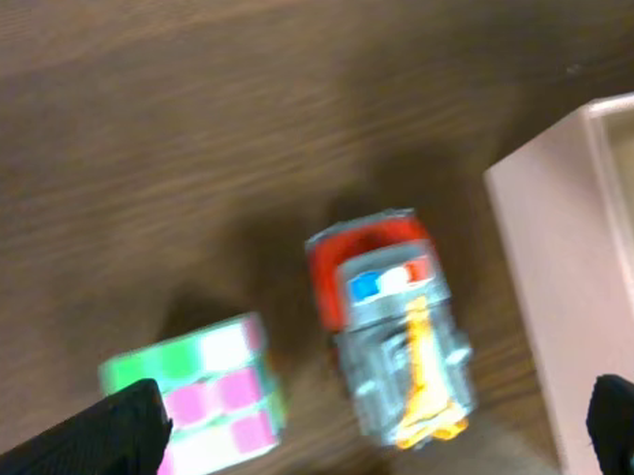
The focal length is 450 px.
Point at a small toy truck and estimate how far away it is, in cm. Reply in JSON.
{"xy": [403, 352], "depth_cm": 17.8}
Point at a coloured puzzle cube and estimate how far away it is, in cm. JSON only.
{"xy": [207, 366], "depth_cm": 18.4}
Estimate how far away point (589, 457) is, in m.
0.231
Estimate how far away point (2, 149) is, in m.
0.234
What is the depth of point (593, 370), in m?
0.206
